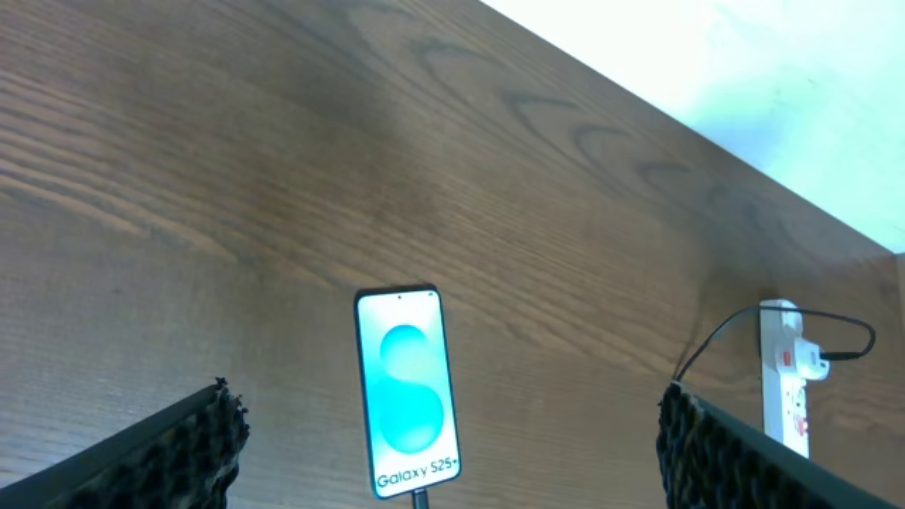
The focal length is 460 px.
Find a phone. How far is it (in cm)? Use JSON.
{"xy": [403, 359], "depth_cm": 37.3}
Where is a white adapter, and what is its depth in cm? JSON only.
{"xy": [793, 365], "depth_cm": 56.0}
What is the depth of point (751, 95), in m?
0.565
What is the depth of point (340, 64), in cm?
40.8
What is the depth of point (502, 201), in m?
0.462
